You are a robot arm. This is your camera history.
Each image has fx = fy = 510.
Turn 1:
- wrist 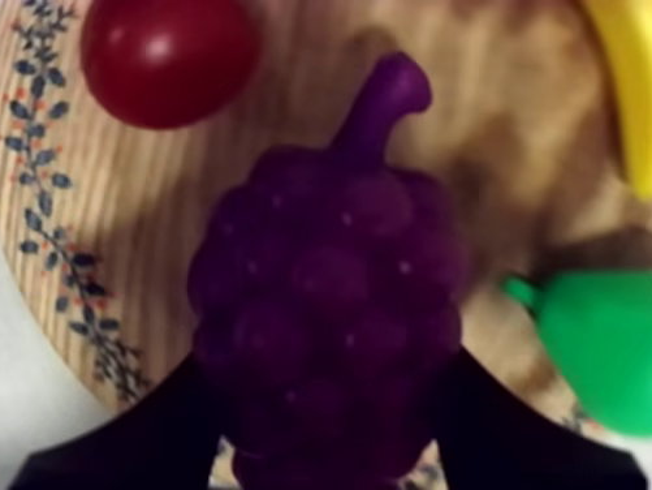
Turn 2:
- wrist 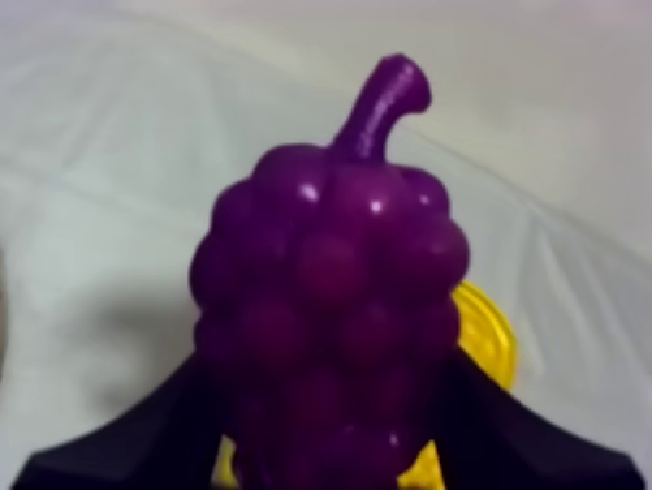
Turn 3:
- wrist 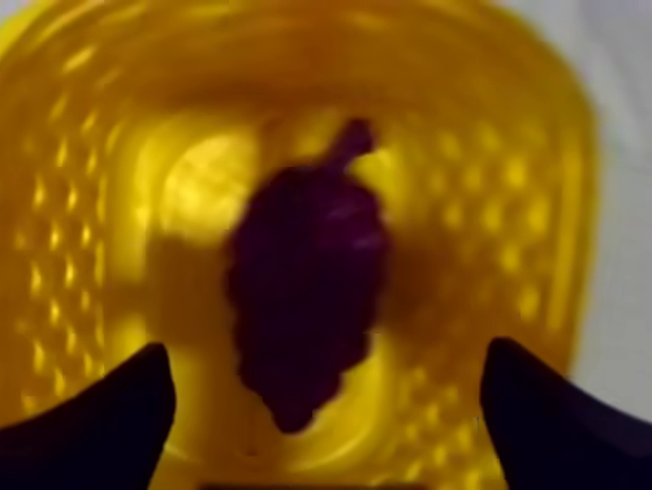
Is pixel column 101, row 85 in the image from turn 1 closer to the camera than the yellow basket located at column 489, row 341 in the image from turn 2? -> Yes.
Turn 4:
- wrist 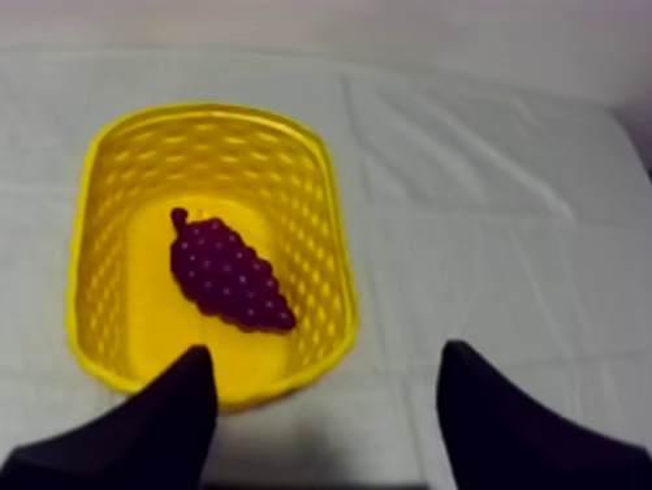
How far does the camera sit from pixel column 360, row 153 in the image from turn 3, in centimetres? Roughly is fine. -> About 19 cm.
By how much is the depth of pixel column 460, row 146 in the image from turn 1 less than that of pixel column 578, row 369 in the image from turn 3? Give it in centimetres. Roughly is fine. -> 10 cm.
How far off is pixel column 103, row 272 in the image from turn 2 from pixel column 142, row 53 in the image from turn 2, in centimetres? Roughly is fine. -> About 21 cm.
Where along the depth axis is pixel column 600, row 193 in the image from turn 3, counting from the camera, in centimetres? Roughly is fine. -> About 24 cm.
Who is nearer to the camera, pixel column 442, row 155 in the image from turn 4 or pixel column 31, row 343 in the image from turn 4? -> Pixel column 31, row 343 in the image from turn 4.
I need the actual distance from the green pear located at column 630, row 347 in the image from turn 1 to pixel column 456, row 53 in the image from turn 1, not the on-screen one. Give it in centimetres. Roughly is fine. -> About 10 cm.
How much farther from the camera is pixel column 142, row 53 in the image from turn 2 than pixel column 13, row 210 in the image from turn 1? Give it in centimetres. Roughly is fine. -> 28 cm.
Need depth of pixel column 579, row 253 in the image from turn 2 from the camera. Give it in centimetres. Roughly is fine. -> About 51 cm.
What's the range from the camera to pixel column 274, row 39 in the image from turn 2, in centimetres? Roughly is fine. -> About 46 cm.
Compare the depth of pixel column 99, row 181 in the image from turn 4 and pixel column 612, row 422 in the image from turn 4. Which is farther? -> Pixel column 612, row 422 in the image from turn 4.
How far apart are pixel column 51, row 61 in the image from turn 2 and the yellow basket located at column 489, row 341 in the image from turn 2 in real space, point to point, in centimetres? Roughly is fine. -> About 46 cm.
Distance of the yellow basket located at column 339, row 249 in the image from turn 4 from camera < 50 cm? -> Yes.
